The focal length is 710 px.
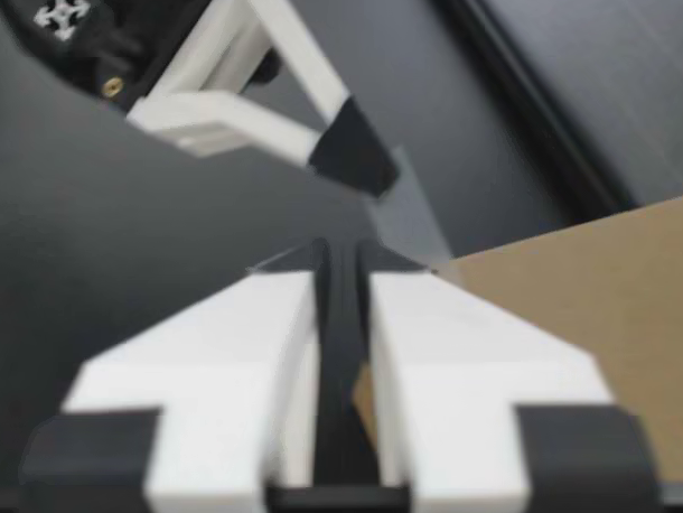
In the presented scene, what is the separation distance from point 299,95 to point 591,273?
10.32 inches

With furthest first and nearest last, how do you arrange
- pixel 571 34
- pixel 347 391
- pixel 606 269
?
pixel 571 34
pixel 347 391
pixel 606 269

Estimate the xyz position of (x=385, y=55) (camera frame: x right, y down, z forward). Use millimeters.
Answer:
(31, -143, 508)

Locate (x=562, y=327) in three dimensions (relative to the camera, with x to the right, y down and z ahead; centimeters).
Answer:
(8.3, 2.7, 26.8)

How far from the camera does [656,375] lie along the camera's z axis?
25.8cm

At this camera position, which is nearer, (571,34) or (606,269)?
(606,269)

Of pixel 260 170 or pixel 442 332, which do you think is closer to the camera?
pixel 442 332

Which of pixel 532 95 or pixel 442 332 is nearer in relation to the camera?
pixel 442 332

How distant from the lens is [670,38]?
1.521ft

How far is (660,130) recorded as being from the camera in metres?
0.414

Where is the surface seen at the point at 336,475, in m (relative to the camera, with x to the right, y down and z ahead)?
(-0.002, 0.107, 0.346)

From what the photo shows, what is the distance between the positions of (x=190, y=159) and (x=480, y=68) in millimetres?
207

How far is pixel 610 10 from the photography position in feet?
1.562

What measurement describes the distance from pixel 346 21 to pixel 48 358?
31.7 cm

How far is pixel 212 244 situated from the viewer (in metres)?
0.409

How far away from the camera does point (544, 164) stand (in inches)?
17.74

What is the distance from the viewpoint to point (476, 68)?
492mm

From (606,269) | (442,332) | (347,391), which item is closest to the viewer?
(442,332)

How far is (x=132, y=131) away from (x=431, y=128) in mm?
193

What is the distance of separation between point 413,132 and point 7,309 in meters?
0.268

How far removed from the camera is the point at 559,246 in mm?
287

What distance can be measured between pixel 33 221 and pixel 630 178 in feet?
1.119

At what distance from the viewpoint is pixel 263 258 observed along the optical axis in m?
0.407
